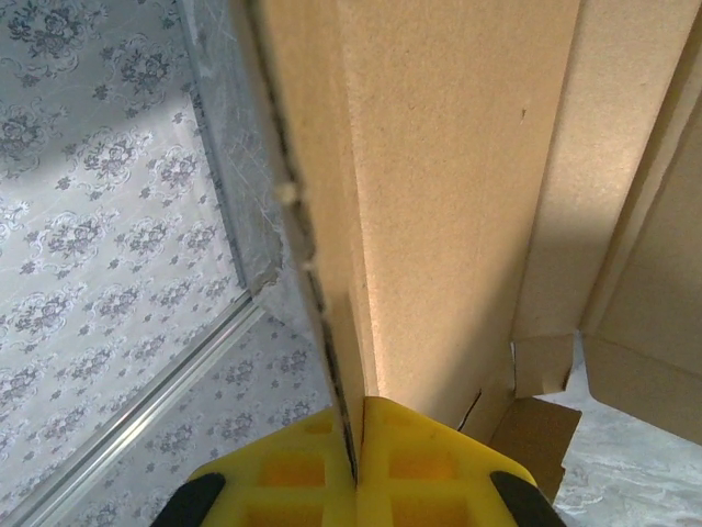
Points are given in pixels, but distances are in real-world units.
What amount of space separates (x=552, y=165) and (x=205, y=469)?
20.9cm

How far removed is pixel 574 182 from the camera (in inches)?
8.69

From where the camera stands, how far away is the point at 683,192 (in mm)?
209

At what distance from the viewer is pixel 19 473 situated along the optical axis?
0.51 metres

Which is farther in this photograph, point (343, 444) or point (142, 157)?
point (142, 157)

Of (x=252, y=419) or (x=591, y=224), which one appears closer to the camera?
(x=591, y=224)

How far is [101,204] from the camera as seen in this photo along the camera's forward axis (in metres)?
0.42

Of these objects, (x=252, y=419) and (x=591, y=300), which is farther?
(x=252, y=419)

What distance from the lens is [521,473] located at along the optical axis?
63 mm

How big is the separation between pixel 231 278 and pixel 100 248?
0.25 metres

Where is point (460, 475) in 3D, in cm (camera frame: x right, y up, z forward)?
(1.6, -3.2, 6.4)

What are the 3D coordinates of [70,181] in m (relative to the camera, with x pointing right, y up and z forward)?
(-0.255, 0.074, 0.384)

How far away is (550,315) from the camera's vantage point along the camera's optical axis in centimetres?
28.2

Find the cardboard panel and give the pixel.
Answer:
(439,198)

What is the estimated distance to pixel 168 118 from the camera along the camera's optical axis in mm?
437

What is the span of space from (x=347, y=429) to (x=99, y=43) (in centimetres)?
40.3

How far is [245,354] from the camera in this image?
707 mm

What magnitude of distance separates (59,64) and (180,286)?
31.6 centimetres
